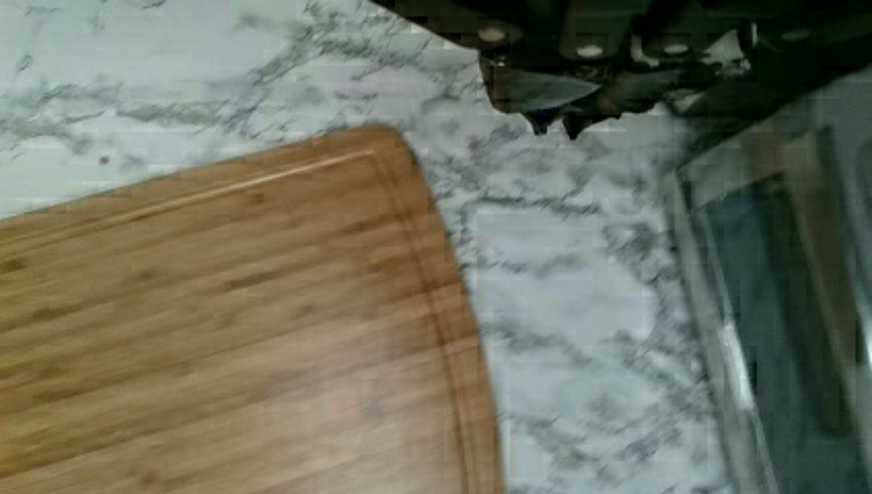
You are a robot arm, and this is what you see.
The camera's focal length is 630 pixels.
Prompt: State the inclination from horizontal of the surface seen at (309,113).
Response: ~0°

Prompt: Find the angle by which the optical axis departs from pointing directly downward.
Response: ~9°

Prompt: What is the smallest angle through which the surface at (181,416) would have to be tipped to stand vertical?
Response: ~89°

